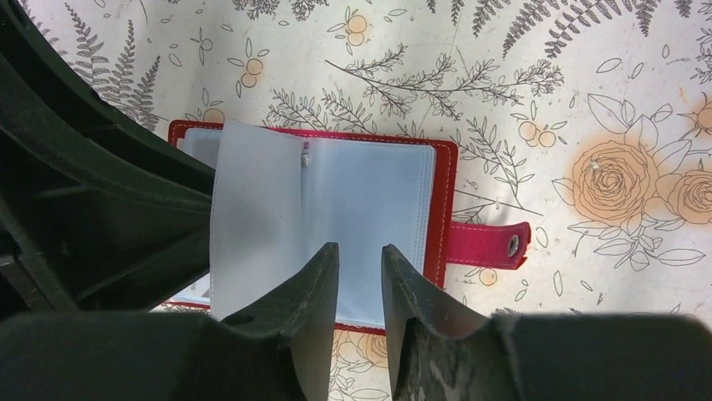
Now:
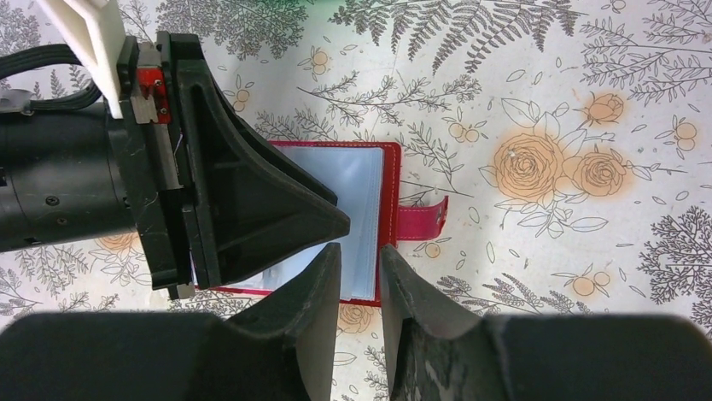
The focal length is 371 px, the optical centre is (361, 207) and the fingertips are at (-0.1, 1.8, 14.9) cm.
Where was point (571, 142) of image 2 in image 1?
[670, 155]
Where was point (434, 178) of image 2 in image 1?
[495, 189]
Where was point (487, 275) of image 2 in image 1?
[551, 310]
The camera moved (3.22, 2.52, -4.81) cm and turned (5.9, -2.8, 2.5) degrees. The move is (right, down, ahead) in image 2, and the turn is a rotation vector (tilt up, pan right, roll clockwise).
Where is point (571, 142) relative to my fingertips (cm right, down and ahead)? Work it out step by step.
In image 1: (670, 155)
Lens distortion: small
Corrected for the turn = (670, 155) rotated by (-5.9, 2.8, -2.5) degrees = (696, 178)
Shift in x = 696 - 571 = 125 px
Pixels from centre = 696 - 361 = 335 px
Depth = (focal length * move right - pixels from centre * move ahead) / shift = (371 * 3.22 - 335 * (-4.81)) / 125 = (1194.62 - (-1611.35)) / 125 = 2805.97 / 125 = 22.4 cm
Right of the camera: about 12.9 cm
Down from the camera: about -4.0 cm
From the fingertips = (right, down, depth) - fingertips = (12.9, -4.0, 22.4) - (-0.1, 1.8, 14.9) = (13.0, -5.8, 7.5) cm
Between the fingers? no
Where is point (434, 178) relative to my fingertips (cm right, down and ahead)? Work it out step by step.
In image 1: (495, 189)
Lens distortion: small
Corrected for the turn = (495, 189) rotated by (-5.9, 2.8, -2.5) degrees = (516, 221)
Shift in x = 516 - 434 = 82 px
Pixels from centre = 516 - 361 = 155 px
Depth = (focal length * move right - pixels from centre * move ahead) / shift = (371 * 3.22 - 155 * (-4.81)) / 82 = (1194.62 - (-745.55)) / 82 = 1940.17 / 82 = 23.7 cm
Right of the camera = (x - centre x) * depth / focal length = (434 - 361) * 23.7 / 371 = 4.7 cm
Down from the camera = (y - centre y) * depth / focal length = (178 - 207) * 23.7 / 371 = -1.9 cm
From the fingertips = (right, down, depth) - fingertips = (4.7, -1.9, 23.7) - (-0.1, 1.8, 14.9) = (4.8, -3.7, 8.8) cm
Between the fingers? no
